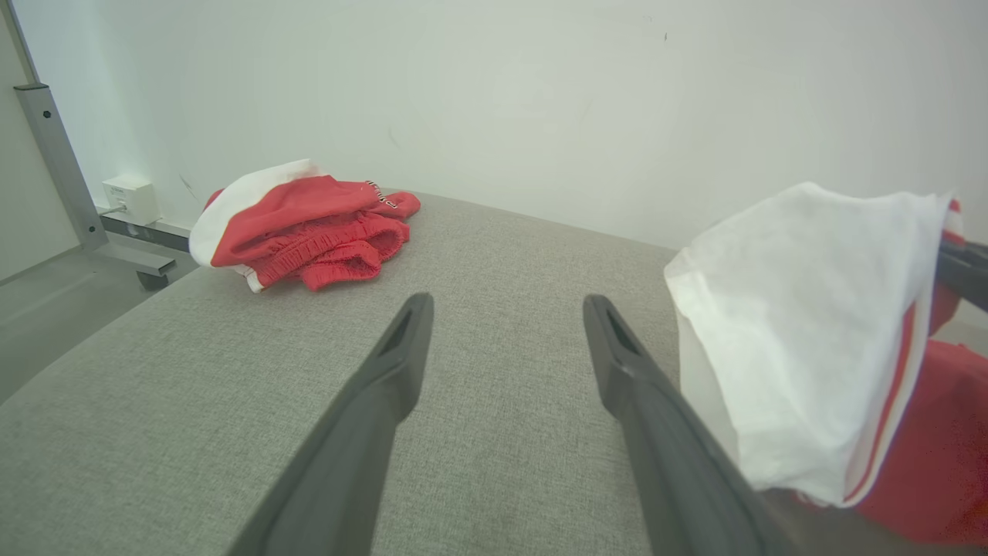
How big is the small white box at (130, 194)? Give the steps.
Actual span ≈ 10.6 cm
Opposite edges: (125, 176), (138, 224)
Span in pixels = sqrt((138 - 125)^2 + (224 - 176)^2) = 50 px
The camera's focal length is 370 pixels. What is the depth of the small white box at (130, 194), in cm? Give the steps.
Distance from the camera = focal length * actual span / span in pixels = 370 * 10.6 / 50 = 78.4 cm
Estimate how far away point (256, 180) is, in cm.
28.4
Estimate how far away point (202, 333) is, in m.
0.250
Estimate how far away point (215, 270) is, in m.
0.309
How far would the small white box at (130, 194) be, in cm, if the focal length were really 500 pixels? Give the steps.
Distance from the camera = focal length * actual span / span in pixels = 500 * 10.6 / 50 = 106.0 cm
